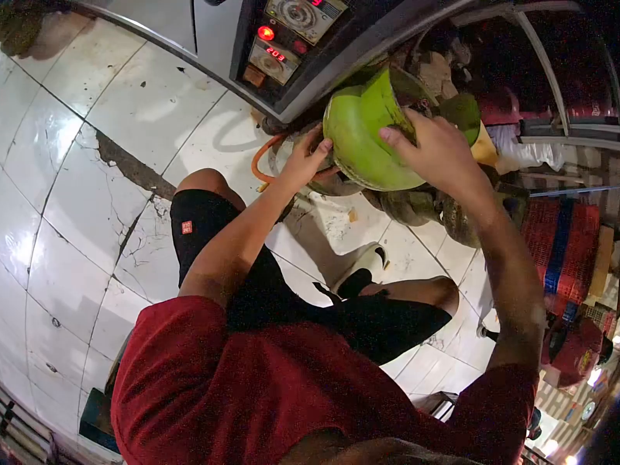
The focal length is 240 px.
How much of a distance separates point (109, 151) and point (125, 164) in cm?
8.5

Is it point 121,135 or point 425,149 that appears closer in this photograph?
point 425,149

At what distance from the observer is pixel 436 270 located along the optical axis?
1.162 metres

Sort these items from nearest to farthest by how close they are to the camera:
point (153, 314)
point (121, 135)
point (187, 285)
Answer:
point (153, 314) → point (187, 285) → point (121, 135)

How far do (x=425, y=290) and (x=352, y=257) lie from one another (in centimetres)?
41.1

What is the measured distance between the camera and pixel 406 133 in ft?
0.863

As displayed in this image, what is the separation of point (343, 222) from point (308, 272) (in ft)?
0.736

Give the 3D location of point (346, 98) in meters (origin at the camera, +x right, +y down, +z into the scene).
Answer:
(0.066, -0.226, 0.359)

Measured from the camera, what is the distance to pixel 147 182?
615mm

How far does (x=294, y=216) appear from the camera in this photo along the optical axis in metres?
0.821

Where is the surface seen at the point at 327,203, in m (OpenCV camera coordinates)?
(0.065, -0.102, 0.853)

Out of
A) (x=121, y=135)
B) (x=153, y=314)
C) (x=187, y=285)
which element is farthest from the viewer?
(x=121, y=135)

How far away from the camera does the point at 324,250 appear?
34.72 inches

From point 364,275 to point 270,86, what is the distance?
0.709 m

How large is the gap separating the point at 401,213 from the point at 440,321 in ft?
1.360

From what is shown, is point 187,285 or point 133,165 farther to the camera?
point 133,165

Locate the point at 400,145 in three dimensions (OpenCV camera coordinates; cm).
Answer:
(11.7, -10.8, 27.5)

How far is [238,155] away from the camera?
70.4cm

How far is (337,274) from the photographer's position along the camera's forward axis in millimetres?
912

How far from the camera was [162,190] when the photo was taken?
0.638 metres

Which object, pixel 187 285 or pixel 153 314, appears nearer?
pixel 153 314

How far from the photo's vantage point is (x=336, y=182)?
0.655 m

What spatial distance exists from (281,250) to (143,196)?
0.498m
